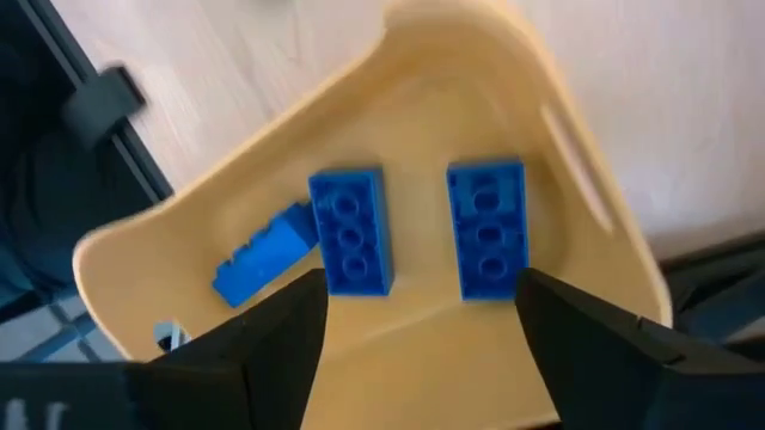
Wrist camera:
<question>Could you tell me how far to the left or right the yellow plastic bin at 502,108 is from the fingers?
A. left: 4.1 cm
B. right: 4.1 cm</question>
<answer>B.</answer>
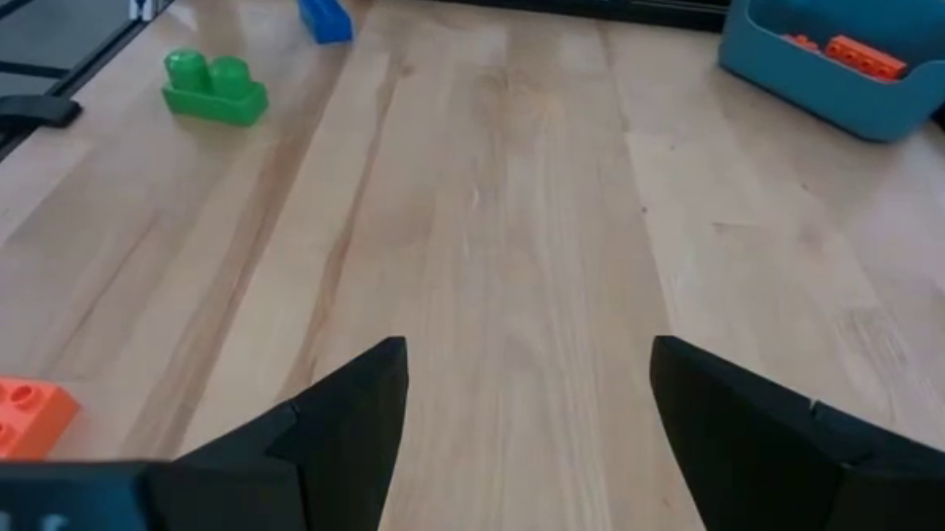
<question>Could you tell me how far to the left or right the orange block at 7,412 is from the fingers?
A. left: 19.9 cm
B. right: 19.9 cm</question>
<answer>A.</answer>
